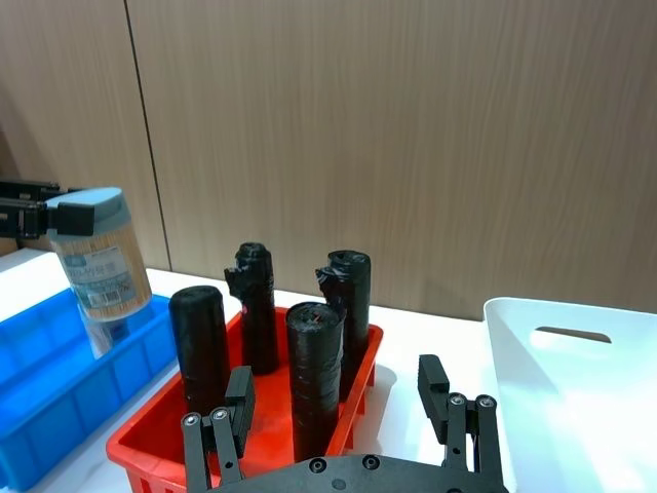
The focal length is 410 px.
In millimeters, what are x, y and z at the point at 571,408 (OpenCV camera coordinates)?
(268, 176, 438)

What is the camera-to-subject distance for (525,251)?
1.803 feet

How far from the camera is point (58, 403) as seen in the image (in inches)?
14.39

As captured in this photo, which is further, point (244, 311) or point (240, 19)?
point (240, 19)

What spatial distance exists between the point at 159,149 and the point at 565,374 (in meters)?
0.668

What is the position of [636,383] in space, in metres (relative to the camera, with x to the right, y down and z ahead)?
(0.326, 0.143, 0.420)

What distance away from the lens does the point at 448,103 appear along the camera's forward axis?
1.681 ft

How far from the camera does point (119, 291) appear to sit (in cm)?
26.8

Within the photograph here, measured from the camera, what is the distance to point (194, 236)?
2.370ft

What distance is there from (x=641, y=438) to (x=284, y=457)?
35.5 cm

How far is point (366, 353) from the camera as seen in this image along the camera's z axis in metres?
0.424

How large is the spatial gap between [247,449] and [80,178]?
0.624 m

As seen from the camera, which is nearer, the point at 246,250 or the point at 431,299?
the point at 246,250

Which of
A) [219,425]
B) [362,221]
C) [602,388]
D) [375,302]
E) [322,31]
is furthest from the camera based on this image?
[375,302]

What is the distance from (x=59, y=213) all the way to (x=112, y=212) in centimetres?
3.0

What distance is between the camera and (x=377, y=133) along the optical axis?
555 mm

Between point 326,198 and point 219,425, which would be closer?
point 219,425

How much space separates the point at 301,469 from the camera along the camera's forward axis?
110 mm

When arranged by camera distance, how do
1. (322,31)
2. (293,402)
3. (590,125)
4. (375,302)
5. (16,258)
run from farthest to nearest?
(16,258) → (375,302) → (322,31) → (590,125) → (293,402)

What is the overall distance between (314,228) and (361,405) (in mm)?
295

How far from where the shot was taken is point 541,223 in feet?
1.738

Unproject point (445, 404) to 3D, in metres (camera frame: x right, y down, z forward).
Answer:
(0.041, 0.054, 0.139)

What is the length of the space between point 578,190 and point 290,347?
41.8 cm
